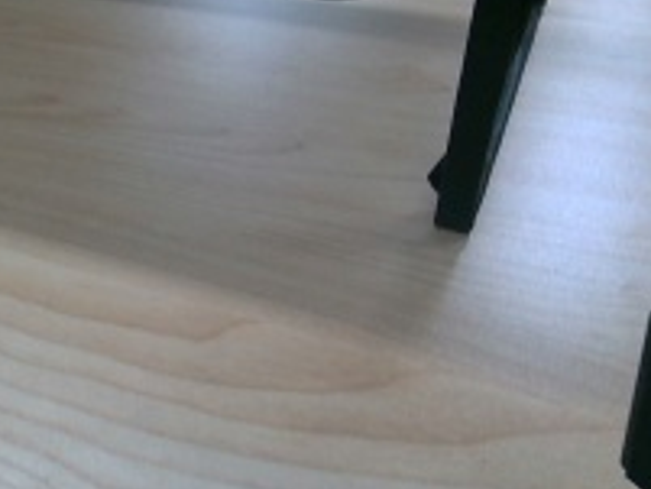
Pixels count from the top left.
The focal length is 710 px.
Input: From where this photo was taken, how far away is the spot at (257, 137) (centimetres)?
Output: 30.8 centimetres
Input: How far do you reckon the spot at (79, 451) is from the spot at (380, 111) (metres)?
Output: 0.203 metres
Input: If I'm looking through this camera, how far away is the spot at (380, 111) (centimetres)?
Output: 32.7 centimetres
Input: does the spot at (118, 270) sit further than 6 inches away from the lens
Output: Yes
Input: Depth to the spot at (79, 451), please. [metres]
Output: 0.192 metres
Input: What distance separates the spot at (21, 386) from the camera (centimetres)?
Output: 20.7 centimetres
